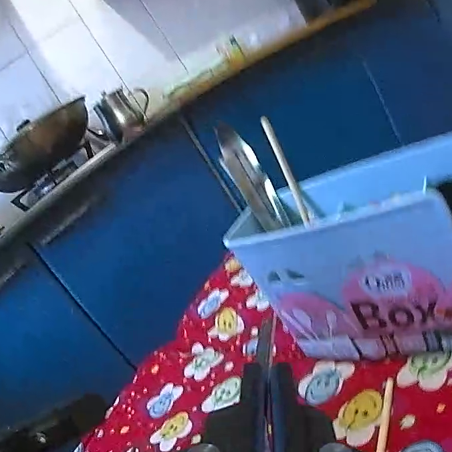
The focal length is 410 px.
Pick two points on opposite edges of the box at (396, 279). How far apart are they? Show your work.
Physical size: about 12.7 cm
Opposite edges: (366, 159), (415, 353)
Size in the image = sqrt((415 - 366)^2 + (353 - 159)^2) = 200 px
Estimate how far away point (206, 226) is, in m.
0.825
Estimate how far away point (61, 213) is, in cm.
69.3
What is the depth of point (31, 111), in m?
1.029
